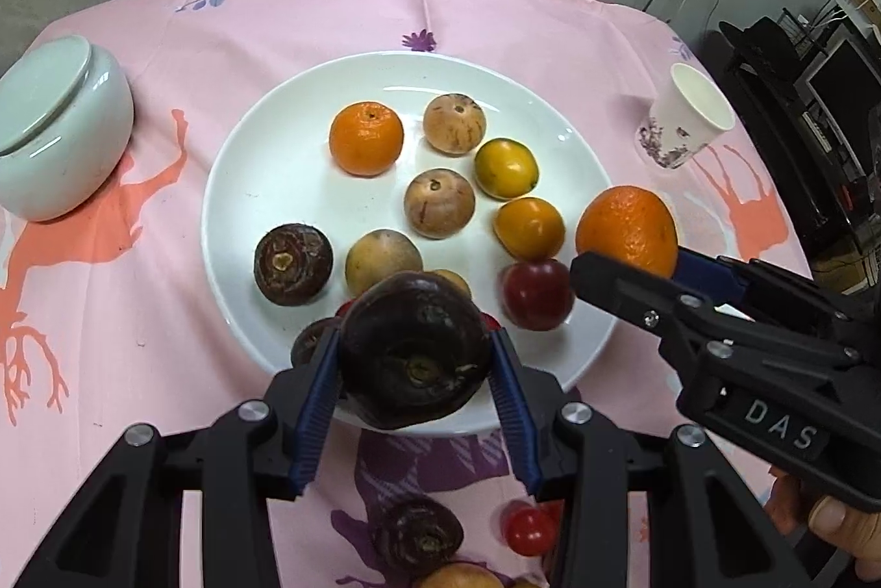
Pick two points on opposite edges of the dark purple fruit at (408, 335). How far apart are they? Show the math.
Physical size ≈ 4.3 cm
Edge pixels: (393, 274), (430, 421)
Size in the image = √((430 − 393)² + (421 − 274)²) = 152 px
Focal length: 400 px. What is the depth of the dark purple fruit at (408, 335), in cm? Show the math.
Depth = focal length × physical size / size in the image = 400 × 4.3 / 152 = 11.3 cm
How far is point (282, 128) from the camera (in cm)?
24.4
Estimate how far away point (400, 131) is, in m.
0.239
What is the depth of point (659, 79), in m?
0.368
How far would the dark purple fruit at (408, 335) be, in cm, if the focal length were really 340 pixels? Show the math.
Depth = focal length × physical size / size in the image = 340 × 4.3 / 152 = 9.6 cm
